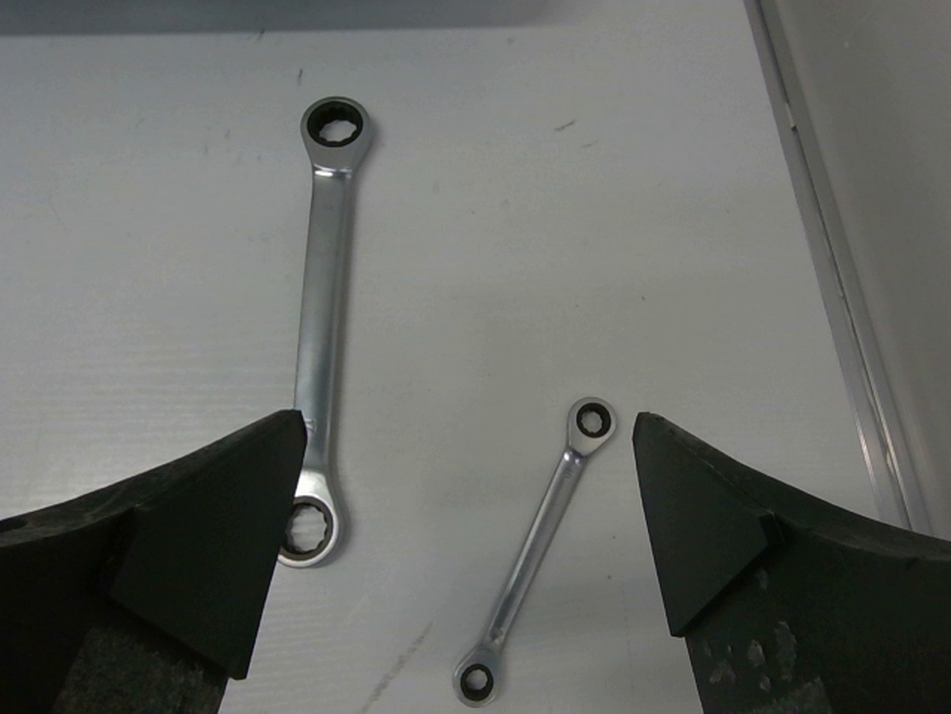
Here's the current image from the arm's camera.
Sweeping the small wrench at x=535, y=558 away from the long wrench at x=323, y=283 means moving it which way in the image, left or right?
right

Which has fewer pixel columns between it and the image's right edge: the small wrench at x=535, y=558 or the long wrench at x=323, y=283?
the small wrench

